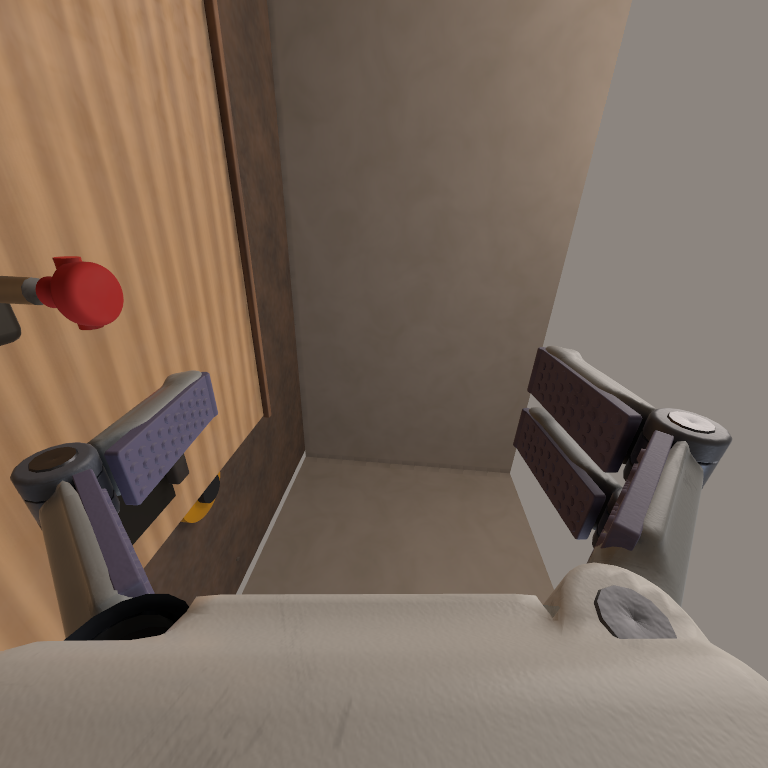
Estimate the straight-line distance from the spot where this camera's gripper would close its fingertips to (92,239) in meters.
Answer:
0.493

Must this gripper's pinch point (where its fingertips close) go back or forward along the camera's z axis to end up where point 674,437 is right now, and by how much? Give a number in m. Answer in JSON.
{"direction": "back", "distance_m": 0.057}

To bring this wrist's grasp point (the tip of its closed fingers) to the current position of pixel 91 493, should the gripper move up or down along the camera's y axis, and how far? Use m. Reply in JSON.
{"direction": "down", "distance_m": 0.018}

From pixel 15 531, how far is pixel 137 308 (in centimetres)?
30.2

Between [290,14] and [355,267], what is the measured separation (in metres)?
1.807

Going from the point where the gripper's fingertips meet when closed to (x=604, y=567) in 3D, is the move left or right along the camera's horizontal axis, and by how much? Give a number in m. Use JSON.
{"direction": "right", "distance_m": 0.034}

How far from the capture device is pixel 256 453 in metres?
2.766

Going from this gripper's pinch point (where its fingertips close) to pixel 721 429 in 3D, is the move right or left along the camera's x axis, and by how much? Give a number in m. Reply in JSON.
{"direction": "right", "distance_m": 0.080}

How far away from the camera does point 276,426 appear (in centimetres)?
317.0

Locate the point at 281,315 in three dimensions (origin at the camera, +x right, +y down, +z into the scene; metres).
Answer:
(-0.955, -0.639, 3.105)

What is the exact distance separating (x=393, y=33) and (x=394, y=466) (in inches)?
156.08

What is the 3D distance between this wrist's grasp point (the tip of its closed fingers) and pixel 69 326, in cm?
45.8

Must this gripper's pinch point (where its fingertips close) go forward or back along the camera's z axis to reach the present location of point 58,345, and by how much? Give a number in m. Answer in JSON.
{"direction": "forward", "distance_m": 0.252}

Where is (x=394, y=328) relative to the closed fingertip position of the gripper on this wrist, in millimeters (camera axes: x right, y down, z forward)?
(112, -572, 3279)

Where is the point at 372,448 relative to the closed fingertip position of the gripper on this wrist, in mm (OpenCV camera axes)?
(-137, 788, 3963)

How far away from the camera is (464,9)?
7.728 ft

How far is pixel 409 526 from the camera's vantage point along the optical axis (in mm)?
3319

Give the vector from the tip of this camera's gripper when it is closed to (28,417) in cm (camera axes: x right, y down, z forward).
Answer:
(-37.6, 3.1, 22.7)

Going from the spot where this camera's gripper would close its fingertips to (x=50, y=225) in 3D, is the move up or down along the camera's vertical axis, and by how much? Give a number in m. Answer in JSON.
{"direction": "up", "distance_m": 0.178}

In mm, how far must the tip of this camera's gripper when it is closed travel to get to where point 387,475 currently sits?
3994
